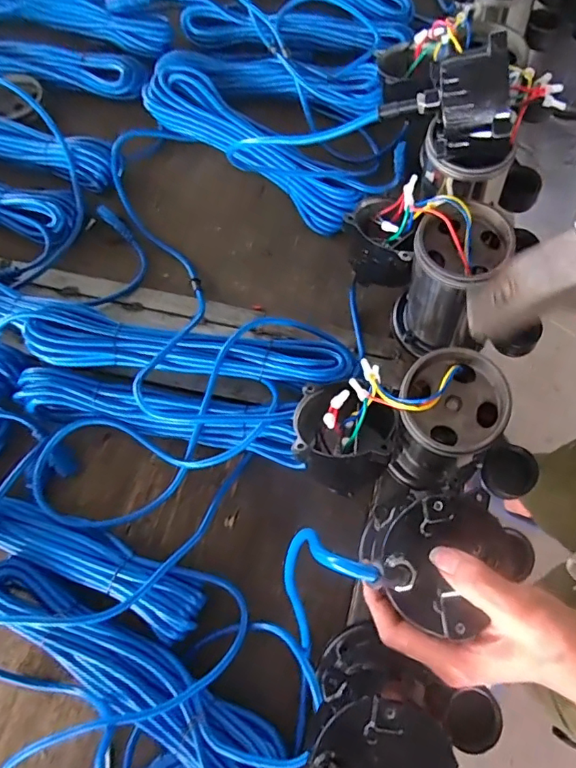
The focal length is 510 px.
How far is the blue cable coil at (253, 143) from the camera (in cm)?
70.1
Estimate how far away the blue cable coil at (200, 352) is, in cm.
57.6
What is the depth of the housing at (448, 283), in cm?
54.0
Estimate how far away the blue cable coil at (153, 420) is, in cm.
57.3
